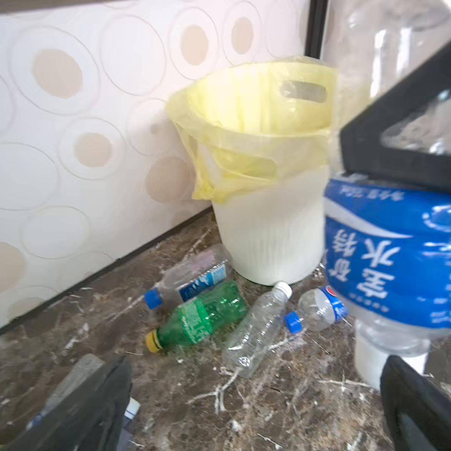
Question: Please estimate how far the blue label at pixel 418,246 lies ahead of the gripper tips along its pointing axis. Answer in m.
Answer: 0.010 m.

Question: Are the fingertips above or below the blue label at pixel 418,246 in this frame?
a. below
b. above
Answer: a. below

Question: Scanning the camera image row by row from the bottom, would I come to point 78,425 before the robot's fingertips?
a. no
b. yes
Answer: b. yes

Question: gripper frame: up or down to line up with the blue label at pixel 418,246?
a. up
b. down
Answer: a. up

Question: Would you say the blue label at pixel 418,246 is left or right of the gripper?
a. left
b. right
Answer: b. right

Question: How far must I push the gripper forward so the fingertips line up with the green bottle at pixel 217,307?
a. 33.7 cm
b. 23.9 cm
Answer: b. 23.9 cm

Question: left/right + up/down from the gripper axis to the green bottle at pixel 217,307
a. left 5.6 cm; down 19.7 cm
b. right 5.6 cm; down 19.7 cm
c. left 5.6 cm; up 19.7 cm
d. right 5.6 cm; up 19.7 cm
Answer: a. left 5.6 cm; down 19.7 cm

